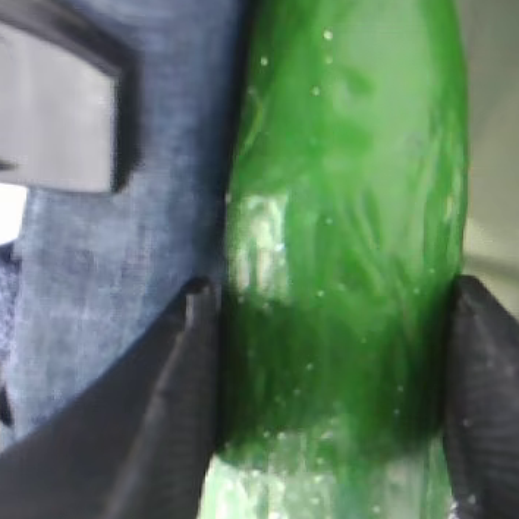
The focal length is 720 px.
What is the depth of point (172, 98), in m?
0.110
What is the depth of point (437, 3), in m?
0.107
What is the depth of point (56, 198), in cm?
11.5
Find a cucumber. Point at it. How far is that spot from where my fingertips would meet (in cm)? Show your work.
Where the fingertips would meet: pixel (329, 326), depth ≈ 12.1 cm
Cucumber: pixel (343, 239), depth ≈ 10.2 cm
Ahead = object depth - fingertip depth = 10.2 - 12.1 = -1.9 cm
Right of the fingertips ≈ 0.2 cm
Down from the fingertips ≈ -1.6 cm
Total distance = sqrt(ahead^2 + right^2 + down^2) = sqrt((-1.9)^2 + 0.2^2 + (-1.6)^2) = 2.5 cm
